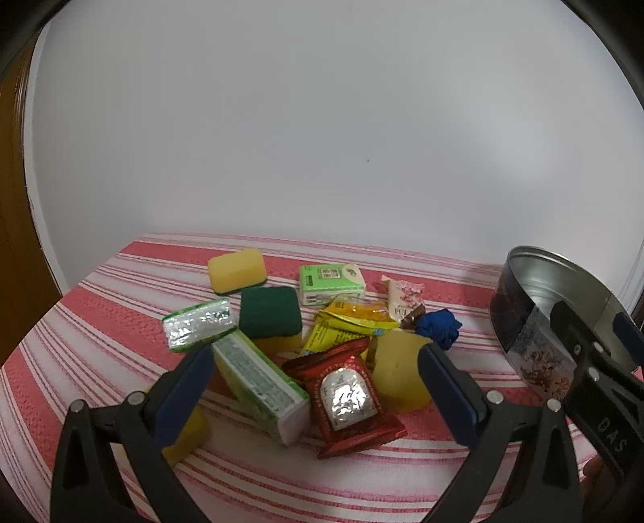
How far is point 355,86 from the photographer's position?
11.15 inches

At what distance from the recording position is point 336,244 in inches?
16.08

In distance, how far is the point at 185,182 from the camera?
0.411 m

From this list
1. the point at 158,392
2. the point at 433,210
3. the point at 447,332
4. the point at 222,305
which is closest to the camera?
the point at 158,392

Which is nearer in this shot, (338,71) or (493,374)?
(493,374)

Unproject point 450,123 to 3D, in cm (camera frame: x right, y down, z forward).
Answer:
(19.6, -21.8, 28.0)

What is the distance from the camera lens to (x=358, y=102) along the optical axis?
296mm

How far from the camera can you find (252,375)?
134mm

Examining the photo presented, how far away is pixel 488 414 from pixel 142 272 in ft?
1.409

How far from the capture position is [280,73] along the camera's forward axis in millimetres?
287

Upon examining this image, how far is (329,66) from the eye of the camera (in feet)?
0.893

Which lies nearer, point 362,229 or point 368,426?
point 368,426

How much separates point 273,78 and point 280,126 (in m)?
0.085

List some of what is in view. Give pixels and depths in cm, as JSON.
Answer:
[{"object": "pink floral packet", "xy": [404, 300], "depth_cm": 25.7}, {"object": "blue cloth ball", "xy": [438, 328], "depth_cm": 21.2}, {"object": "green scouring sponge", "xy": [270, 311], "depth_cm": 22.0}, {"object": "yellow block", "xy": [398, 369], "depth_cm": 16.4}, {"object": "silver foil packet", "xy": [199, 328], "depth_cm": 15.9}, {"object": "green tissue pack", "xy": [262, 381], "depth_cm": 13.0}]

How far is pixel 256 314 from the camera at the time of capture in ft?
0.714

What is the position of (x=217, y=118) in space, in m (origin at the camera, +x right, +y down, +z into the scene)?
(-0.169, -0.259, 0.340)

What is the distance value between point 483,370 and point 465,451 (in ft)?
0.298
